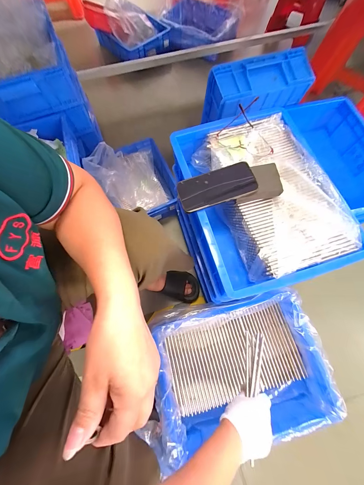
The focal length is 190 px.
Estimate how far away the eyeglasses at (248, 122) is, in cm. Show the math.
Endpoints: (239, 103), (272, 154)
Physical span ≈ 14.9 cm
Span in pixels = √((272 − 239)² + (154 − 103)²) = 61 px
Distance from the camera = focal length × physical span / span in pixels = 190 × 14.9 / 61 = 46.4 cm
